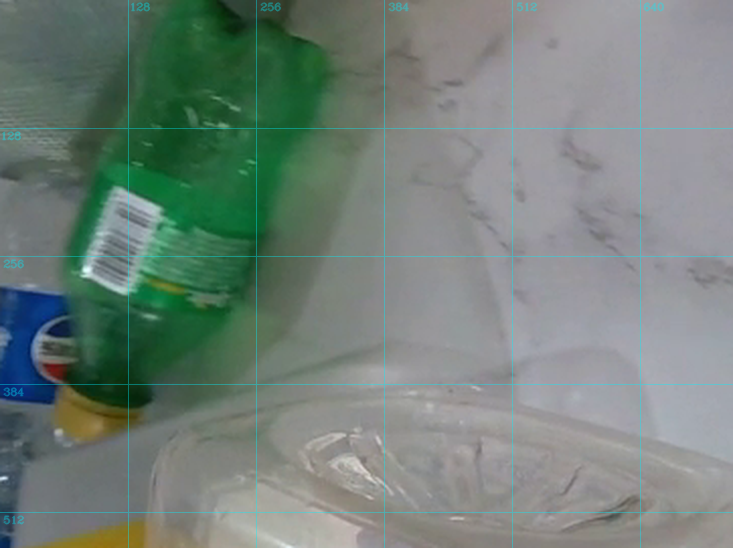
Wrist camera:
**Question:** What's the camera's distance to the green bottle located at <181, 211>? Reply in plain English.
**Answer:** Maybe 260 millimetres.

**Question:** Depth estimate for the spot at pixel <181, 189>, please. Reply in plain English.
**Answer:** Roughly 260 millimetres from the viewpoint.

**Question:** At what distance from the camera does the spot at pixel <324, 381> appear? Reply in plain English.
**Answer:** It's about 261 millimetres away.

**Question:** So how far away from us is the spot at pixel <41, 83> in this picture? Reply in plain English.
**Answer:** About 291 millimetres from the camera.

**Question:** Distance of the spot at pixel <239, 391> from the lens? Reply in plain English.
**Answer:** Somewhere near 293 millimetres.

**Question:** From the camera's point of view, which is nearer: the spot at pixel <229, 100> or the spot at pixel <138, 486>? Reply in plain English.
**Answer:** Pretty sure it's the spot at pixel <138, 486>.

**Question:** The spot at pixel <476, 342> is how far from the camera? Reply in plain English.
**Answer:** The depth is 218 millimetres.

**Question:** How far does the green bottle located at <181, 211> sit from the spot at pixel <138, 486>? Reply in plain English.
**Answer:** 85 millimetres or so.

